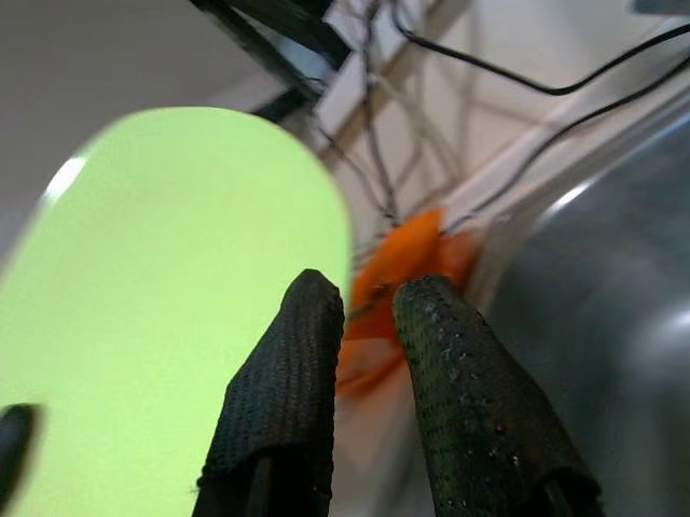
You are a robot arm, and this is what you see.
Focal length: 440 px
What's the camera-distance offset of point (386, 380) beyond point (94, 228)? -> Approximately 17.4 centimetres
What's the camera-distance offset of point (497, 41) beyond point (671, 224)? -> Approximately 8.1 centimetres
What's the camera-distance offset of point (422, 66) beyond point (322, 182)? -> Approximately 31.2 centimetres
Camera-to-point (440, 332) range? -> Approximately 7.2 centimetres
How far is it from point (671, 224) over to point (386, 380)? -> Approximately 27.6 centimetres
